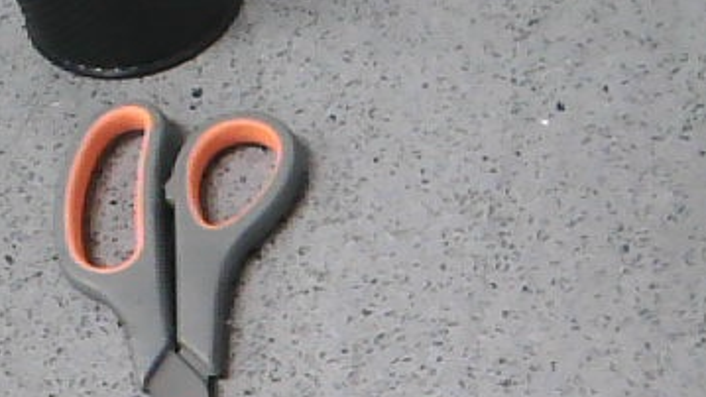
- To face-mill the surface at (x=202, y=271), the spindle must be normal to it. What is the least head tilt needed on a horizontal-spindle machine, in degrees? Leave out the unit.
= 86
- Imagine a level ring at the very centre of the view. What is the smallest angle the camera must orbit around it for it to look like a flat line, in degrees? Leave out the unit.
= 51
